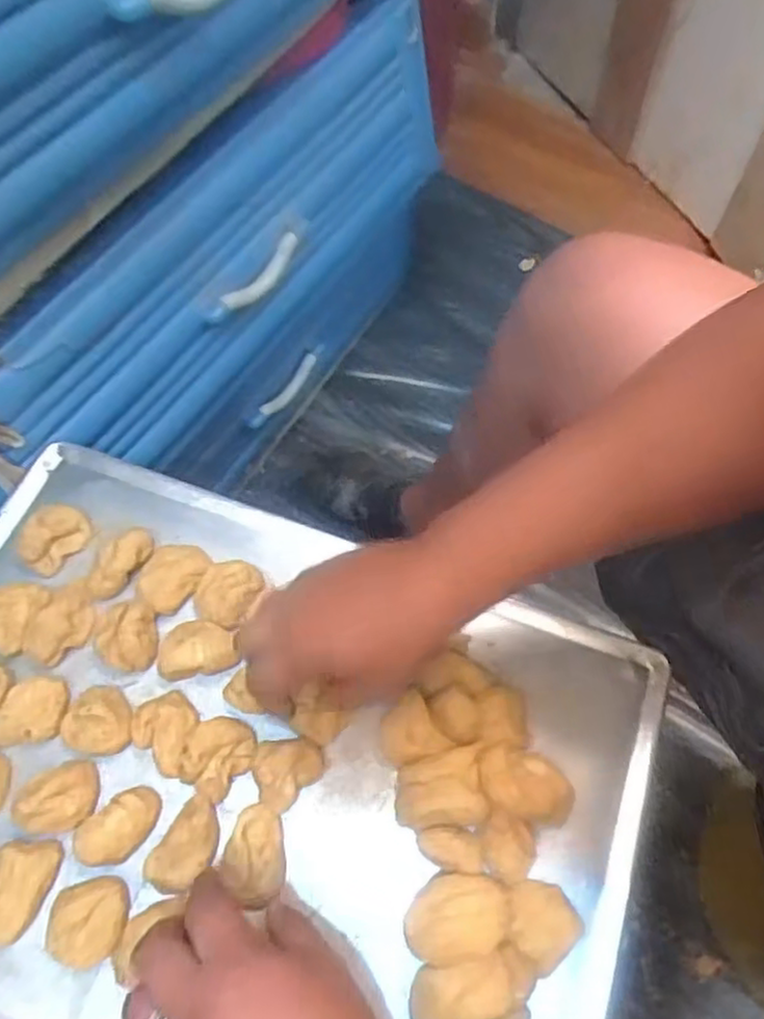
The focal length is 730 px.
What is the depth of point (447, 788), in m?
0.406
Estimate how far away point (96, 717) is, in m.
0.414
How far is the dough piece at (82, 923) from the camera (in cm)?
38.2
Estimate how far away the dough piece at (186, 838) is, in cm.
40.1
